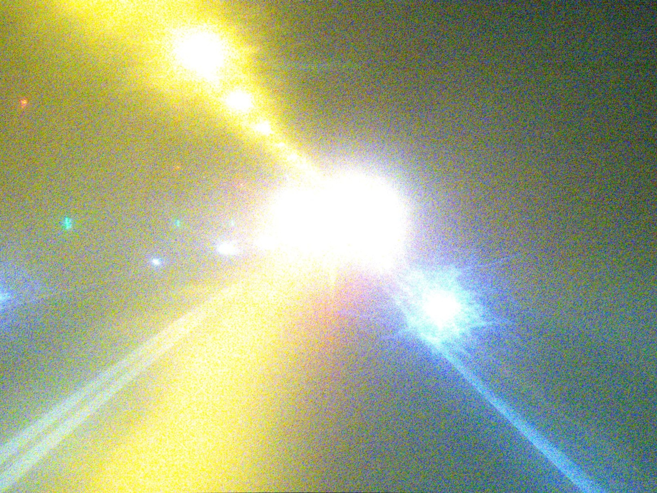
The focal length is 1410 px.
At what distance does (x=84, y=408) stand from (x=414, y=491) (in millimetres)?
4018

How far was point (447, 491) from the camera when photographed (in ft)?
26.3

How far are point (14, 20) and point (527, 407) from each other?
15044 mm

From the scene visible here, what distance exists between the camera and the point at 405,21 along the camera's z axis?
24.9m

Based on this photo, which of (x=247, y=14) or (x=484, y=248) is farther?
(x=484, y=248)

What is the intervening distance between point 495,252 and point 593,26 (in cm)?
1214

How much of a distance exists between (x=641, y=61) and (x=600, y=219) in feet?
10.0

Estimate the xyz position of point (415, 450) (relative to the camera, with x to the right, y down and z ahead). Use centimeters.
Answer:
(59, 136, 951)

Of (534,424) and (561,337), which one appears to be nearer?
(534,424)

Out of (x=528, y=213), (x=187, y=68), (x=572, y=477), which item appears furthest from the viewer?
(x=187, y=68)

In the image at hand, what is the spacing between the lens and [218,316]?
22162mm

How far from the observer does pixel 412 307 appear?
83.0 ft

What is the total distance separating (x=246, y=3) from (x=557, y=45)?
6203 mm

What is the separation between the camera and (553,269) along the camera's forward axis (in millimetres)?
20062

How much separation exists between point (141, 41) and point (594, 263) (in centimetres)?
1327

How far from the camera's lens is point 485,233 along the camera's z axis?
99.6 feet

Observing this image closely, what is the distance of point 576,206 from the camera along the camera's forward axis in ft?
61.4

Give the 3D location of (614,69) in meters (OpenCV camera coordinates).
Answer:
(3.18, -1.96, 15.69)

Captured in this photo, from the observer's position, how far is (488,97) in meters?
26.9

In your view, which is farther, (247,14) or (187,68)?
(187,68)

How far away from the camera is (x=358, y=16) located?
79.9ft

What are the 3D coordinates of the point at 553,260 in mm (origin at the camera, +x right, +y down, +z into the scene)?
(3201, 195, 20063)

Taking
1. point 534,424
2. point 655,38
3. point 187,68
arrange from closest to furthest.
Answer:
point 534,424
point 655,38
point 187,68
